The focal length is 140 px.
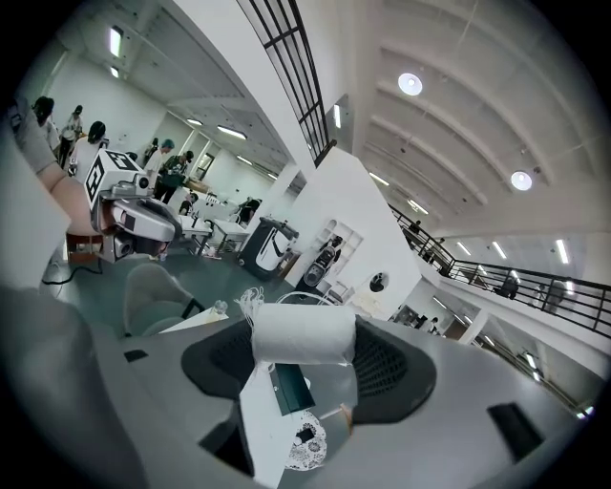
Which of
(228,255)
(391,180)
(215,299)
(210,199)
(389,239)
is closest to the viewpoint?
(215,299)

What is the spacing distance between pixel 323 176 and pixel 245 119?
2.260 m

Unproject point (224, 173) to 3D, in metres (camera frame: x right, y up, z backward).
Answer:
(-4.569, 4.057, -6.873)

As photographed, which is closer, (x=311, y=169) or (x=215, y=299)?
(x=215, y=299)

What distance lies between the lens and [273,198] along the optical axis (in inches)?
115.84

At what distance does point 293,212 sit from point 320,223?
0.786 meters

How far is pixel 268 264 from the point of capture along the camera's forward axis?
2625 mm

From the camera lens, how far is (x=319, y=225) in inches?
140.27

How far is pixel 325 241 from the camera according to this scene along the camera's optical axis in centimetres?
349.1

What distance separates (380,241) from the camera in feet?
10.709

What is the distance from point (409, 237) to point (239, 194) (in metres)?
8.140

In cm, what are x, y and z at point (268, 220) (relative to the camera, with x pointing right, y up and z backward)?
(-71.1, 48.6, -258.5)

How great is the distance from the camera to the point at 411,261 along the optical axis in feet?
10.290

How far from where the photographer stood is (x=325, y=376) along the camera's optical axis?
1.452 meters

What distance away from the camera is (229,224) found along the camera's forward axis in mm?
2784

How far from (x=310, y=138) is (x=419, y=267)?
16.869 ft

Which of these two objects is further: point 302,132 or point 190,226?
point 302,132

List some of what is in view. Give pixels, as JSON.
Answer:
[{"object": "white roll", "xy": [304, 334]}]
